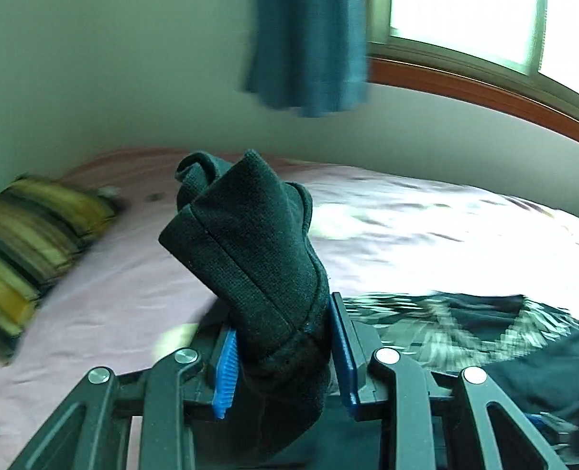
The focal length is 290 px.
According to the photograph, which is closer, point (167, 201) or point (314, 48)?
point (314, 48)

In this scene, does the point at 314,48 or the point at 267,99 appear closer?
the point at 314,48

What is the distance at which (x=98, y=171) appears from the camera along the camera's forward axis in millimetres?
703

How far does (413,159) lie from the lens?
2.644 feet

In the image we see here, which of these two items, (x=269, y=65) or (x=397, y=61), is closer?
(x=269, y=65)

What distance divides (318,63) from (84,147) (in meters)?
0.848

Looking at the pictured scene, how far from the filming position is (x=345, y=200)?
0.629 metres

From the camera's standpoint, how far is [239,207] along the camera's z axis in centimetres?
9.7

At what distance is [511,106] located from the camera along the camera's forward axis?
63.8 centimetres

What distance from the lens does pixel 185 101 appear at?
80.4 cm

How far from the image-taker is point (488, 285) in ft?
1.527

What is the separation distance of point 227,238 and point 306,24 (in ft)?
1.829

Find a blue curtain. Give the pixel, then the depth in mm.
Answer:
(304, 15), 458 mm

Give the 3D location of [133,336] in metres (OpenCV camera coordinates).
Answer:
(-0.224, 0.148, 0.365)

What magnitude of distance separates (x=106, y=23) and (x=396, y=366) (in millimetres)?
1115

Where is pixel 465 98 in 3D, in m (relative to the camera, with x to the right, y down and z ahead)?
(0.502, -0.388, 0.664)

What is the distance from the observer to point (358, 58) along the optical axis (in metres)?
0.586

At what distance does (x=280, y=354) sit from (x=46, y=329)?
18.52 inches
